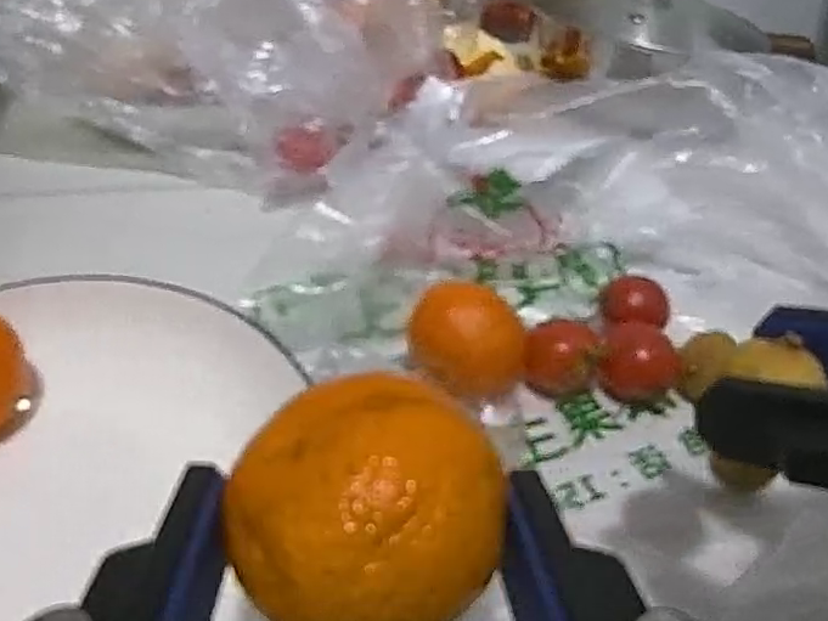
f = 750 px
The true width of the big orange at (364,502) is 4 centimeters.
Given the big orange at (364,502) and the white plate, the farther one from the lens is the white plate.
